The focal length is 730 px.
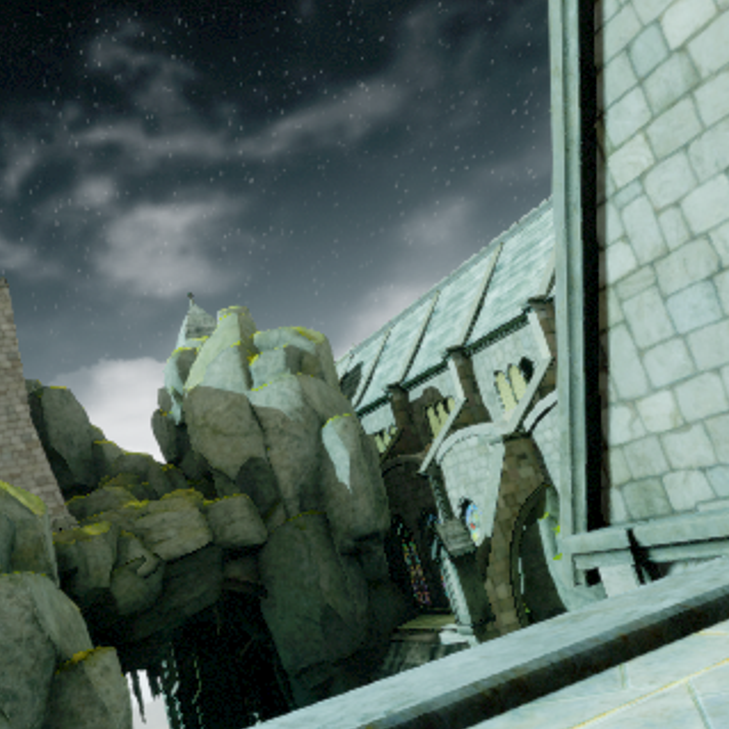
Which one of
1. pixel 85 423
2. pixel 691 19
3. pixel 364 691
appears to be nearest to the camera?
pixel 364 691

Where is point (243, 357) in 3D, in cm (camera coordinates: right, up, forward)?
(-618, 30, 3588)

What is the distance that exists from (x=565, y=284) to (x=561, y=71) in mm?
1799

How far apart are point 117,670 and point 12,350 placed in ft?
59.1

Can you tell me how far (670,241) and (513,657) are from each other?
456 cm

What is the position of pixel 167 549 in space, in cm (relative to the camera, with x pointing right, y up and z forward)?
(-843, -787, 3013)

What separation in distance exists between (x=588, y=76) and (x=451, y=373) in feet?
97.1

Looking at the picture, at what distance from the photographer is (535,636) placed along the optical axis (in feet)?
8.54

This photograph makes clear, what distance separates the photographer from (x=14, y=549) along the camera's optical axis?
2023cm

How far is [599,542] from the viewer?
21.3ft

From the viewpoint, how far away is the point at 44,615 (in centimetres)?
1862

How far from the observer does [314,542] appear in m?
31.9

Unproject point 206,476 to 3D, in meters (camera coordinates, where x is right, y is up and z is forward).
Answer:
(-8.04, -5.65, 35.90)

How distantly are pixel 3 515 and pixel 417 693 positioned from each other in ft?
67.8

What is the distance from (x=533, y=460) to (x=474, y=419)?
7.26 m

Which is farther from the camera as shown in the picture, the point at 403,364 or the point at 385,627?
the point at 403,364

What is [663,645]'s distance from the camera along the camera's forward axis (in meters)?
2.42

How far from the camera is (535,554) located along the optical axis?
26486 mm

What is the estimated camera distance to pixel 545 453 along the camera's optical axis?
2759 centimetres

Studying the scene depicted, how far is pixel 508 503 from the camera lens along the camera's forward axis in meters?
26.7

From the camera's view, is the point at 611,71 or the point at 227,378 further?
the point at 227,378

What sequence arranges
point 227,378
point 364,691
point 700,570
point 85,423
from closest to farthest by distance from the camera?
point 364,691, point 700,570, point 227,378, point 85,423

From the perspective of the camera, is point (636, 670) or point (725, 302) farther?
point (725, 302)
